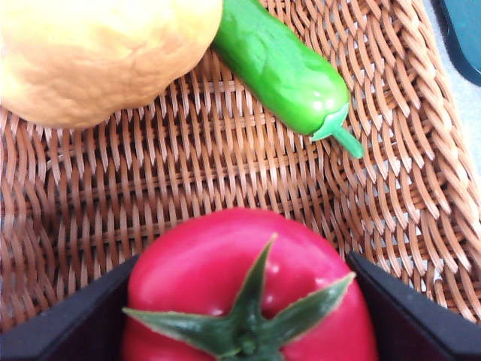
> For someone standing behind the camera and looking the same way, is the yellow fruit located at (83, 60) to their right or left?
left
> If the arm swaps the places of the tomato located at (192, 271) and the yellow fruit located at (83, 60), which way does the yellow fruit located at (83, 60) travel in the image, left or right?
right
